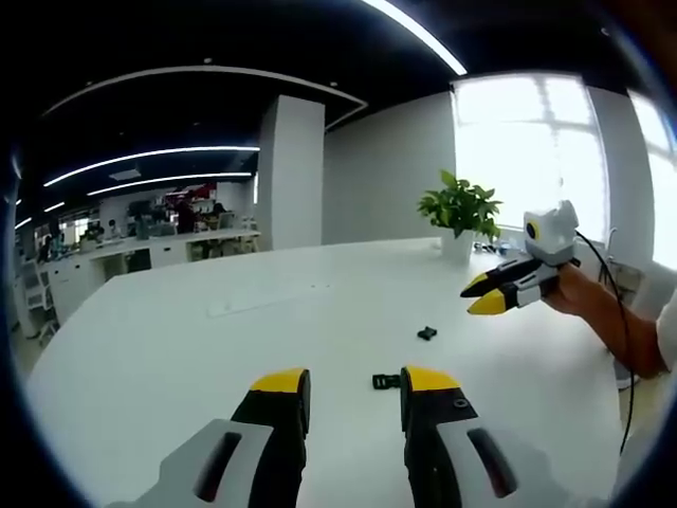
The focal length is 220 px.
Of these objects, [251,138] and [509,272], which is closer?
[509,272]

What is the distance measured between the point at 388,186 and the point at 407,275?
102.30 inches

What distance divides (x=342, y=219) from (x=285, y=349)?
3619 mm

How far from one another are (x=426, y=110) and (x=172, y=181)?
537.2 cm

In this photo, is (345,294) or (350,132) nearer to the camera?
(345,294)

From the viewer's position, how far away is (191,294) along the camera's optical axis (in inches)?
15.66

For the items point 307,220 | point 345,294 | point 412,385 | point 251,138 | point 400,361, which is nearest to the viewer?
point 412,385

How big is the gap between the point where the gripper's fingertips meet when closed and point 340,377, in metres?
0.102

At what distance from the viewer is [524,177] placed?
1.604 meters

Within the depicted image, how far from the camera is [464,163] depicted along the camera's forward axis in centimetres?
210.4

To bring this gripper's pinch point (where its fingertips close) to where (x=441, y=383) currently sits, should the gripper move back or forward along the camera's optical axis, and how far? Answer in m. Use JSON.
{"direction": "back", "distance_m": 0.040}

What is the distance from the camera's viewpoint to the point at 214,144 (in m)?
3.616

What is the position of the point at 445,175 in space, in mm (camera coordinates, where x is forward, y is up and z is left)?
(878, 397, -440)

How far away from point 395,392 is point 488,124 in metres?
2.743

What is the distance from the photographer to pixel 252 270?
2.017ft

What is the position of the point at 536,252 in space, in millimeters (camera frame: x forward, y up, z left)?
(228, 16, -263)

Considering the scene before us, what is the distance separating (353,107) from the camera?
293.3 cm

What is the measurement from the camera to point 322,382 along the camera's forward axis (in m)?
0.195

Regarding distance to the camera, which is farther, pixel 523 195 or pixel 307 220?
pixel 307 220

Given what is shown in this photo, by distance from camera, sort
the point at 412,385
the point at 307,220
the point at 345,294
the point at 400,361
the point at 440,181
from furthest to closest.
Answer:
the point at 307,220
the point at 440,181
the point at 345,294
the point at 400,361
the point at 412,385

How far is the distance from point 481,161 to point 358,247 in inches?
77.50

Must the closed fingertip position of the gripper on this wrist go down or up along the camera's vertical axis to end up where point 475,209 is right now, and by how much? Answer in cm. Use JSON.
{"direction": "up", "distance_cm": 26.9}

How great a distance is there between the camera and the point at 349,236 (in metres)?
3.669

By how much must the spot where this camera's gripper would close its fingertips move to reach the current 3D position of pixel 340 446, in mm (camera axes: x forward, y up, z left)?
(1, -85, 3)

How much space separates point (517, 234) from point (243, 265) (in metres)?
2.244

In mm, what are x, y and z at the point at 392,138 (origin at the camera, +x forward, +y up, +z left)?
(2720, 1749, -631)

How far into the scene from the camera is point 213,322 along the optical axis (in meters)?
0.292
